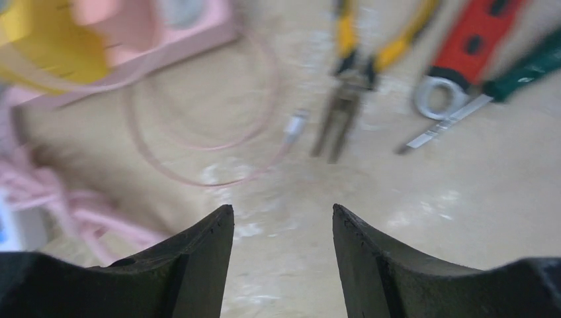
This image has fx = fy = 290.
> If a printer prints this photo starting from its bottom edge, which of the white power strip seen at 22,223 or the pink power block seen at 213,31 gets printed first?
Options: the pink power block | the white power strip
the white power strip
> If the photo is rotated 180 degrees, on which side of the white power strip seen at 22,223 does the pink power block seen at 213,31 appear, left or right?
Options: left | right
left
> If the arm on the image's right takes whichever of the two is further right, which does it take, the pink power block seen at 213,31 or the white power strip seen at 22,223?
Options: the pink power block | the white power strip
the pink power block
